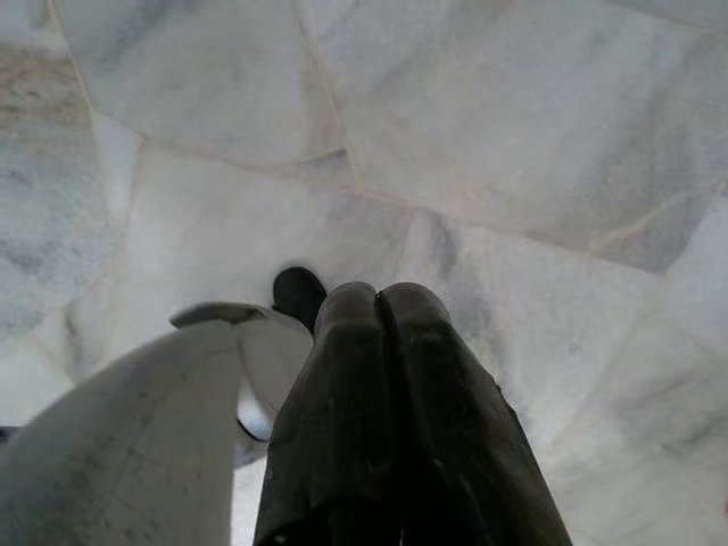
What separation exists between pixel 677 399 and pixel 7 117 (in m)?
1.02

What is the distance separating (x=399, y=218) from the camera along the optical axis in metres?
0.63

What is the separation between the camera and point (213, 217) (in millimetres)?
635

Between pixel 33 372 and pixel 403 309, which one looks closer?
pixel 403 309

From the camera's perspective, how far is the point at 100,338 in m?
0.66

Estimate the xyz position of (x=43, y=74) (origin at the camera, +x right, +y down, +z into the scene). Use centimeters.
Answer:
(-43.4, -26.3, 62.1)

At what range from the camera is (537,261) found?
63.2 centimetres

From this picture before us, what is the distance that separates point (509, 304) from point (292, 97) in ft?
1.35

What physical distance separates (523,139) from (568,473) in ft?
1.58

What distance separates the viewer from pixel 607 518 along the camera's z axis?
667 mm

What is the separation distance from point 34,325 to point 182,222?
10.52 inches

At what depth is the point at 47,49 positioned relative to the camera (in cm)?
61.8

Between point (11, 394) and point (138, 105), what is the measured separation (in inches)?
18.09

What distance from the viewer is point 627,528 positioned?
2.192ft

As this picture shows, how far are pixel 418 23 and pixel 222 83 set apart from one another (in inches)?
10.80

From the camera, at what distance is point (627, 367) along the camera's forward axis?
25.36 inches

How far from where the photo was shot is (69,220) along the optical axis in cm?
64.0

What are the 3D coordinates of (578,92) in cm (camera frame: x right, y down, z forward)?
(29.1, -23.5, 61.2)

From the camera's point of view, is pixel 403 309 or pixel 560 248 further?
pixel 560 248

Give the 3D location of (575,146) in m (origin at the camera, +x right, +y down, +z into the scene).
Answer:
(0.289, -0.164, 0.618)

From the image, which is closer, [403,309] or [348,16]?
[403,309]
